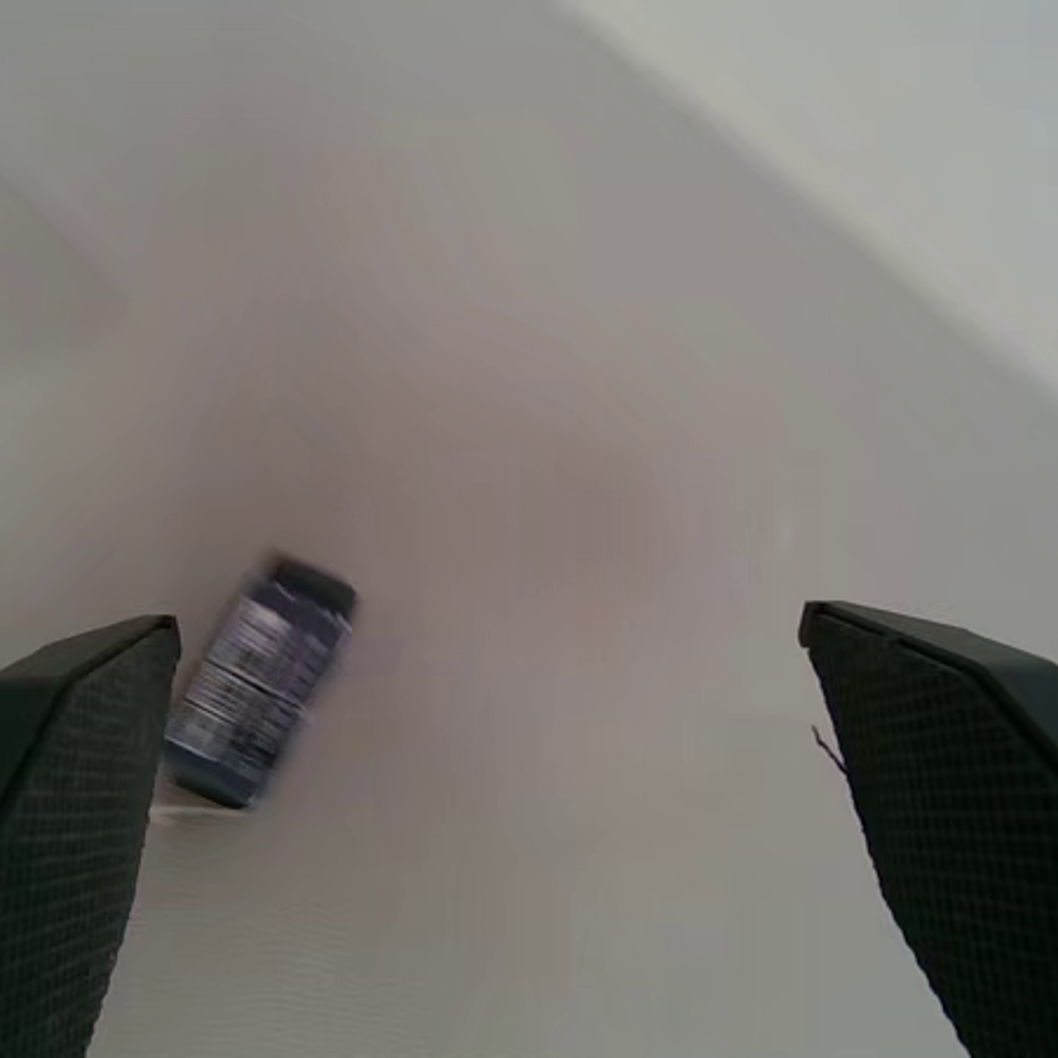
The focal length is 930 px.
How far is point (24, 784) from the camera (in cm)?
6.4
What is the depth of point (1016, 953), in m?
0.067
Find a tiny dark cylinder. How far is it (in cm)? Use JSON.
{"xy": [259, 683], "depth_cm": 11.4}
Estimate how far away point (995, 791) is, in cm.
6.9
